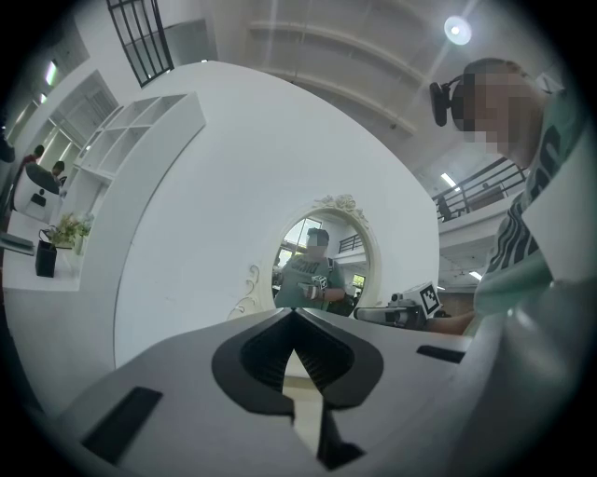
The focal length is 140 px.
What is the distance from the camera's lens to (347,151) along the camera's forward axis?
747 millimetres

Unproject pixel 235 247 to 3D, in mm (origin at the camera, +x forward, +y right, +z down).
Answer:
(525, -241, 34)

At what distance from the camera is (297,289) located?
538 millimetres

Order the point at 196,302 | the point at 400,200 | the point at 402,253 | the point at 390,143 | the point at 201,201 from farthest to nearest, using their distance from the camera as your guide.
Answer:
the point at 390,143 > the point at 400,200 > the point at 402,253 > the point at 201,201 > the point at 196,302

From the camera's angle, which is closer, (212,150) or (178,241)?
(178,241)

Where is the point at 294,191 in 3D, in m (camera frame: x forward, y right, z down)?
(0.620, -0.013, -0.216)

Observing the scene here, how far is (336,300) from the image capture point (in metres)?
0.561

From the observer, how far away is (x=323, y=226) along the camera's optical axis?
2.025 ft

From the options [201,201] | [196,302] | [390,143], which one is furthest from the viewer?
[390,143]

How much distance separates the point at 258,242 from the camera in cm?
54.4

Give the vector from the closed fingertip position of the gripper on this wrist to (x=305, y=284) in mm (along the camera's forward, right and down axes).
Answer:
(441, 26, 133)

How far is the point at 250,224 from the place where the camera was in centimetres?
55.6

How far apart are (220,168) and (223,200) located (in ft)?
0.616

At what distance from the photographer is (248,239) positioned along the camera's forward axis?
21.25 inches

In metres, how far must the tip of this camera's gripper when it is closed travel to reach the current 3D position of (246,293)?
0.454

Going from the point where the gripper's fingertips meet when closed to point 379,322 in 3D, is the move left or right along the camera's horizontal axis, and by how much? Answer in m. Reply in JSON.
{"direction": "right", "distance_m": 0.166}

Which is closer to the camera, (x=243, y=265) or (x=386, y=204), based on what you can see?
(x=243, y=265)

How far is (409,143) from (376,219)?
4.783 meters

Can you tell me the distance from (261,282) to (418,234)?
921 mm

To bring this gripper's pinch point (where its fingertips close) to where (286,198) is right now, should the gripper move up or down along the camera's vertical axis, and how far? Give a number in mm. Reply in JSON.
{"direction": "up", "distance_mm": 230}

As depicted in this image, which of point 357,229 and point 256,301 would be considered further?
point 357,229

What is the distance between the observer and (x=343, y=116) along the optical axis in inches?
33.31

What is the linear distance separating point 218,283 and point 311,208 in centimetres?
48.0

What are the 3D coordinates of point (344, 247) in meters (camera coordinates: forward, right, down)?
(0.616, 0.215, 0.039)

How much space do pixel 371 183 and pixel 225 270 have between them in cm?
85.2

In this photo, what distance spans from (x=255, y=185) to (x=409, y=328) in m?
0.711

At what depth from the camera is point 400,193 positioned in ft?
2.468
